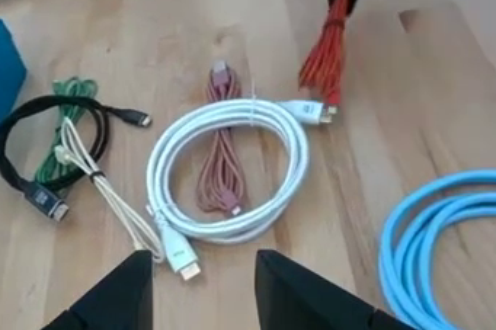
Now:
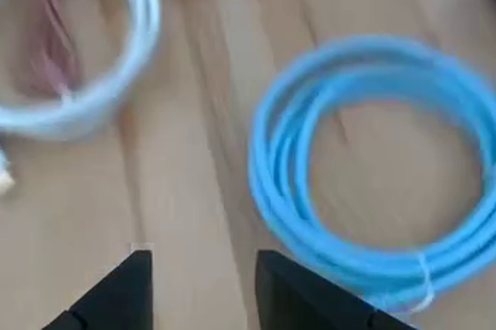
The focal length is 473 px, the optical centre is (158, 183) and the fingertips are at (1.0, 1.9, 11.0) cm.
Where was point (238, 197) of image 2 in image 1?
[372, 294]
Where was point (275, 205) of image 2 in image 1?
[402, 302]
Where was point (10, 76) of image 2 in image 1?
[198, 199]
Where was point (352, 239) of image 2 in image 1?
out of view
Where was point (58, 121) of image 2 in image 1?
[230, 229]
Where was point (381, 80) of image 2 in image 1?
out of view
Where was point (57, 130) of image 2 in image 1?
[230, 236]
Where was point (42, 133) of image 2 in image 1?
[219, 237]
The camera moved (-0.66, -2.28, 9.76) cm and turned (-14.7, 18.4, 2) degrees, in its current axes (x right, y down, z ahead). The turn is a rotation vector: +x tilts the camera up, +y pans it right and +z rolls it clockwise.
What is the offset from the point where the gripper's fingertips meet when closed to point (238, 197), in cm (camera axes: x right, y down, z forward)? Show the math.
Same point in image 1: (372, 294)
Lens distortion: small
With the camera's turn undone = (372, 294) rotated by (14.7, -18.4, -2) degrees = (205, 162)
Shift in y = 162 − 197 = -35 px
Pixels from centre = 162 − 183 = -21 px
Depth = (focal length × move down − pixels from centre × move ahead) / shift = (473 × (-2.28) − (-21) × 9.76) / (-35) = (-1078.44 − (-204.96)) / (-35) = -873.48 / (-35) = 25.0 cm
Right of the camera = (x − centre x) × depth / focal length = (238 − 158) × 25.0 / 473 = 4.2 cm
Down from the camera = (y − centre y) × depth / focal length = (197 − 183) × 25.0 / 473 = 0.7 cm
From the fingertips = (right, down, depth) − fingertips = (4.2, 0.7, 25.0) − (1.0, 1.9, 11.0) = (3.2, -1.2, 14.0) cm
Would the fingertips close on that exact spot? no
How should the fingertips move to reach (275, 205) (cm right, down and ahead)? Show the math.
Same point in image 1: (402, 302)
Lens distortion: small
With the camera's turn undone = (402, 302) rotated by (14.7, -18.4, -2) degrees = (229, 167)
Shift in x = 229 − 275 = -46 px
Pixels from centre = 229 − 158 = 71 px
Depth = (focal length × move right − pixels from centre × move ahead) / shift = (473 × (-0.66) − 71 × 9.76) / (-46) = (-312.18 − 692.96) / (-46) = -1005.14 / (-46) = 21.9 cm
Right of the camera = (x − centre x) × depth / focal length = (275 − 158) × 21.9 / 473 = 5.4 cm
Down from the camera = (y − centre y) × depth / focal length = (205 − 183) × 21.9 / 473 = 1.0 cm
From the fingertips = (right, down, depth) − fingertips = (5.4, 1.0, 21.9) − (1.0, 1.9, 11.0) = (4.4, -0.9, 10.9) cm
Would the fingertips close on that exact spot? no
